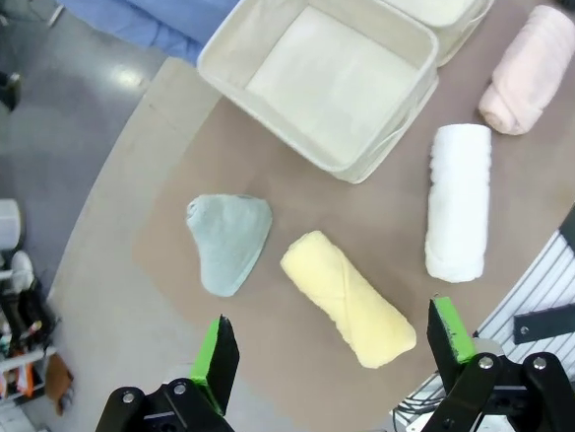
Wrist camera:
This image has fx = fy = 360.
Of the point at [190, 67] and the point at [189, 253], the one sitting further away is the point at [190, 67].
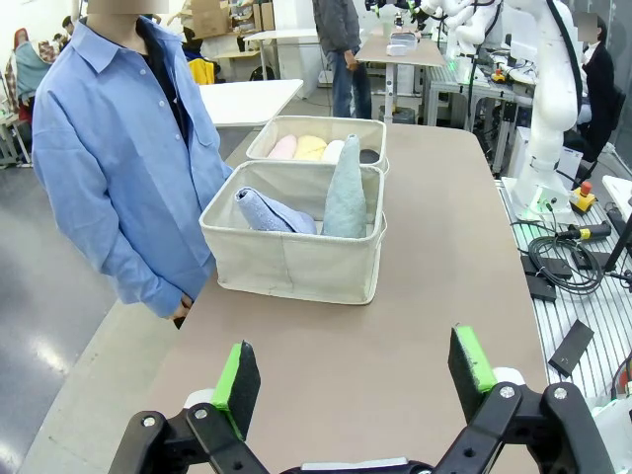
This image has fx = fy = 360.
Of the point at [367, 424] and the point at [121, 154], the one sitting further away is the point at [121, 154].
